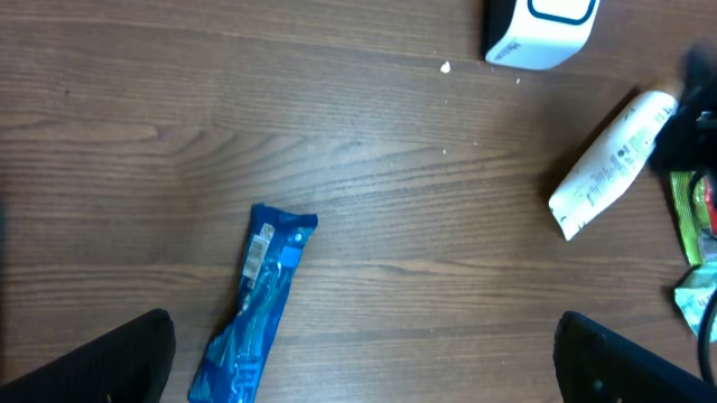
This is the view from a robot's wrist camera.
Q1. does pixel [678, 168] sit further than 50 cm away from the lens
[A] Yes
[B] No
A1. [B]

